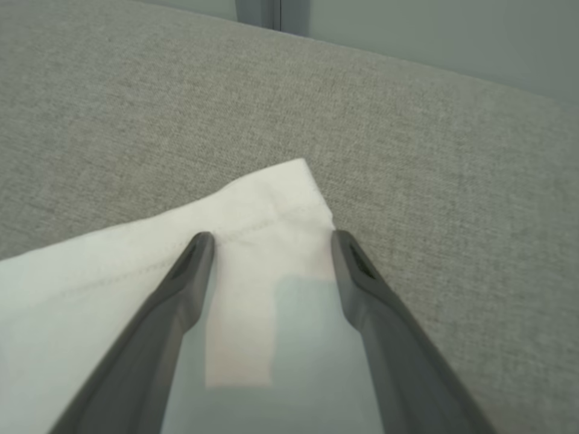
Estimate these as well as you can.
Checking: how far is the spot at pixel (554, 203) from my camera right now?
Answer:
12.8cm
is the camera less than 20cm away from the spot at pixel (389, 78)
Reply YES or NO.
Answer:
YES
Which of these is closer to the viewer: the spot at pixel (174, 174) or the spot at pixel (318, 67)?
Answer:
the spot at pixel (174, 174)
More than 30cm between the camera and the spot at pixel (420, 86)? Reply YES or NO.
Answer:
NO
How long would a straight line from the spot at pixel (568, 163) to the spot at pixel (318, 67) be?
Answer:
11.7cm
Can you tell if the spot at pixel (568, 163) is more than 7cm away from the camera? Reply YES or NO.
Answer:
YES
